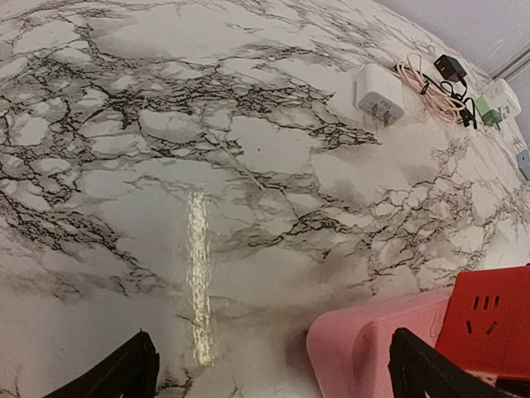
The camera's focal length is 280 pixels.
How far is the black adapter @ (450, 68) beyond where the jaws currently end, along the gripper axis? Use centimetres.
32.2
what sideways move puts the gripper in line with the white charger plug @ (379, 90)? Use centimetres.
right by 8.8
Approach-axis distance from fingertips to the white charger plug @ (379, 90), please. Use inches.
6.4
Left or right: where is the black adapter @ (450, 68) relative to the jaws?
right
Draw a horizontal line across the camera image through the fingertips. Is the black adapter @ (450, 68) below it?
no
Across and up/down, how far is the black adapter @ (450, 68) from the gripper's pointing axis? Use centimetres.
right by 26.9 / up by 13.7
